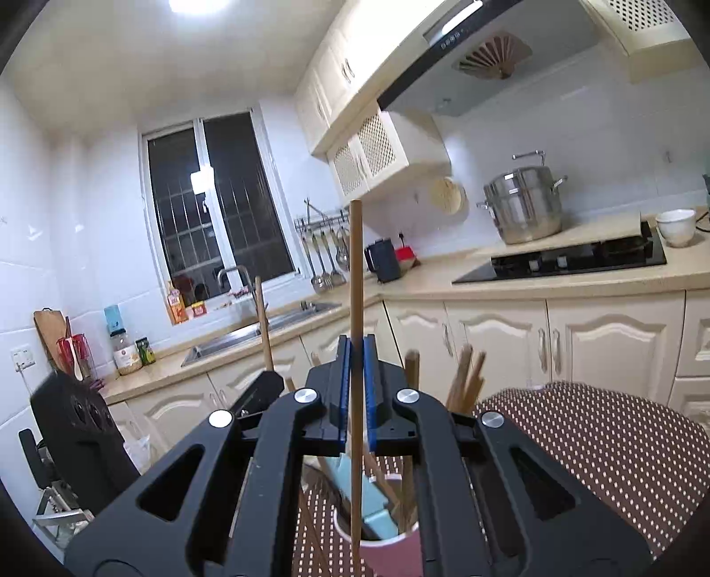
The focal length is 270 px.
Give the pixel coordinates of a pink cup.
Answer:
[391, 551]

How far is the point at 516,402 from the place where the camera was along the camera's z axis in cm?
34.8

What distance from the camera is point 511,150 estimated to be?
1.015 metres

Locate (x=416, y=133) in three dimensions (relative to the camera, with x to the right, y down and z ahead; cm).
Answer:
(30.3, -71.3, 123.9)

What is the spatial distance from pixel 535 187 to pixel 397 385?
0.898m

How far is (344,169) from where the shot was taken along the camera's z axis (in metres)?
1.702

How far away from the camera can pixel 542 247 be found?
66.7 cm

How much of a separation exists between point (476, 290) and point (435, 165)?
0.810m

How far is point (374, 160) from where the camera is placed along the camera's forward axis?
140.0cm

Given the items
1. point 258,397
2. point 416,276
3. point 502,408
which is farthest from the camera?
point 416,276

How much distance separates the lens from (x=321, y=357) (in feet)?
3.702

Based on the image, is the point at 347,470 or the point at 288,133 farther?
the point at 288,133

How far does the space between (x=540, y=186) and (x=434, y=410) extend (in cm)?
91.1

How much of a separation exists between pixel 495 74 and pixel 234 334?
1721 mm

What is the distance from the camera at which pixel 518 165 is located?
40.25 inches

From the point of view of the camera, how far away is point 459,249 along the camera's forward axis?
150.1 centimetres

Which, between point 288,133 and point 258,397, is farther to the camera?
point 288,133

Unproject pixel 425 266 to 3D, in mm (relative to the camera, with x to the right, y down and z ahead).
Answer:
(419, -50, 1651)
